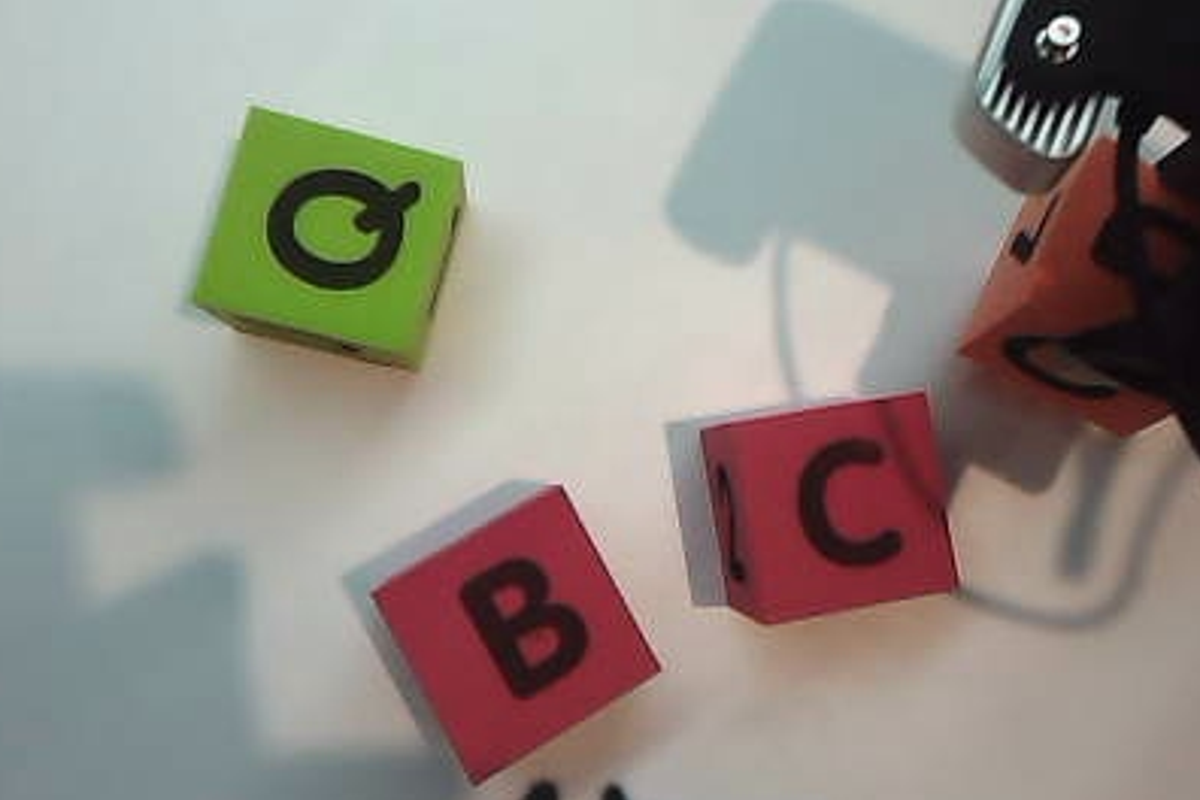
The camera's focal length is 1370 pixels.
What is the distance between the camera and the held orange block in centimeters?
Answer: Estimated at 32.3 centimeters.
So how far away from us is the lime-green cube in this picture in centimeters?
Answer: 32.8 centimeters or so.
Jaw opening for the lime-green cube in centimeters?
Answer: 5.5 centimeters or so.
